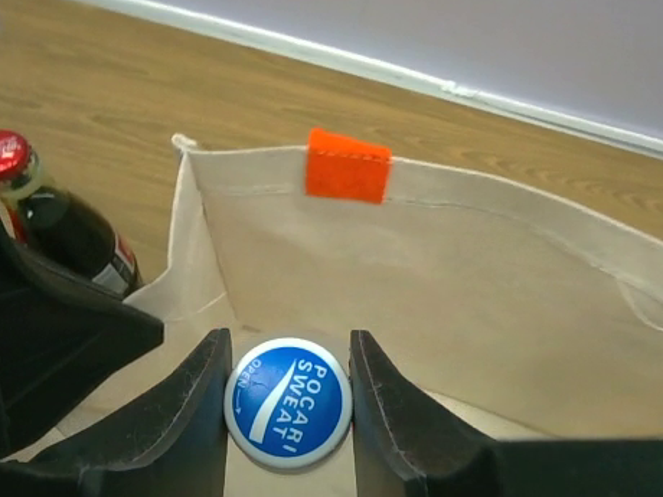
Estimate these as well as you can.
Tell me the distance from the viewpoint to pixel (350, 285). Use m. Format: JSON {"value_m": 0.370}
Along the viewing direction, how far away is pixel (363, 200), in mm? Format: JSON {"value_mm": 285}
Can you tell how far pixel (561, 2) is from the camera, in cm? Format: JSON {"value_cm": 52.0}
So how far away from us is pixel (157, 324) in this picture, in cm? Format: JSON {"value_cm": 24.0}
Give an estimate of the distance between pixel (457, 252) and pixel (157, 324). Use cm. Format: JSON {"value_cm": 16.5}
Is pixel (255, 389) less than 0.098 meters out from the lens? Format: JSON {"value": false}
